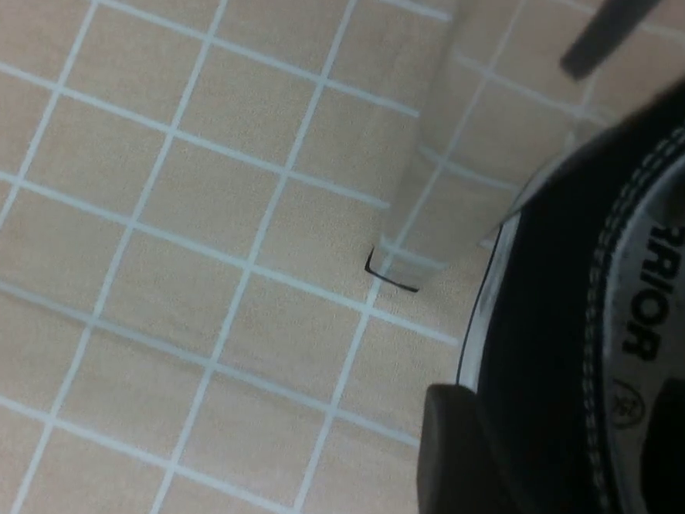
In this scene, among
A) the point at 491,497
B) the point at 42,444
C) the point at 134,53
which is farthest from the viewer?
the point at 134,53

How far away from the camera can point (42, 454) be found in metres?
0.248

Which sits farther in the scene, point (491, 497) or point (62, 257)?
point (62, 257)

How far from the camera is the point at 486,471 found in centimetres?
9.2

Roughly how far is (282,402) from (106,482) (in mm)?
70

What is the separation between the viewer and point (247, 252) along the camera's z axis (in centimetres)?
26.2

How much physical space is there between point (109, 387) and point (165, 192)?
77 mm

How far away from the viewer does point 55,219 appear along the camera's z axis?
26.1cm

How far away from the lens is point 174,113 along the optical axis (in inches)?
10.59

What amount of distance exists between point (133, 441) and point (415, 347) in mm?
109

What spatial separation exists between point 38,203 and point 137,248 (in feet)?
0.139

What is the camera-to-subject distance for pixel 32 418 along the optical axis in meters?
0.250

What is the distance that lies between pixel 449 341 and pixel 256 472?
0.086 meters

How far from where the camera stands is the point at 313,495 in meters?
0.251

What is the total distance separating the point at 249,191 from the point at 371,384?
0.282 feet

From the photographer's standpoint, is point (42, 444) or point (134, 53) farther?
point (134, 53)

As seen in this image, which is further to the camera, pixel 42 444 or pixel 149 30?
pixel 149 30

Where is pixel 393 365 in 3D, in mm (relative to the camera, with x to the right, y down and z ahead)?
(19, 40, 259)

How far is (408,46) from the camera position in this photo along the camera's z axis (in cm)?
27.6

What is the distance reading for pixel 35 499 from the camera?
0.806ft

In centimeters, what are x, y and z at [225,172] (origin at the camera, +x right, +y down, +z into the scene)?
(-4.5, -3.2, 26.6)

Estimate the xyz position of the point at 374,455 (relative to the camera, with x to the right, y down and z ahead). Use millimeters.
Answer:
(12, 72, 254)

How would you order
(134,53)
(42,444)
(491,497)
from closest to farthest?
(491,497) → (42,444) → (134,53)
